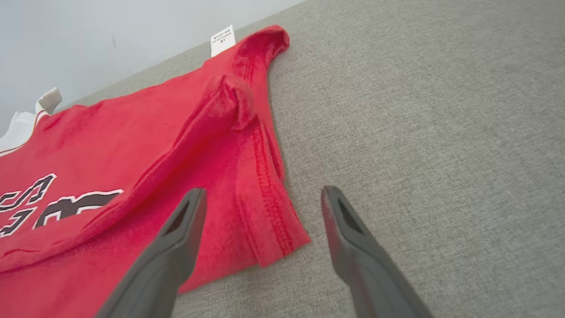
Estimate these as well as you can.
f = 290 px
Q: what is distance of the stitched hem @ (273, 213) to the camera
1) 14.1 centimeters
2) 8.5 centimeters
3) 23.2 centimeters
A: 1) 14.1 centimeters
Q: Which is farther out, the spot at pixel (238, 148) or the spot at pixel (305, 112)?
1) the spot at pixel (305, 112)
2) the spot at pixel (238, 148)
A: 1) the spot at pixel (305, 112)
Q: Please tell me the depth of the spot at pixel (63, 6) as seen from the camera.
1) 104.8 centimeters
2) 66.6 centimeters
3) 42.3 centimeters
4) 26.9 centimeters
A: 3) 42.3 centimeters
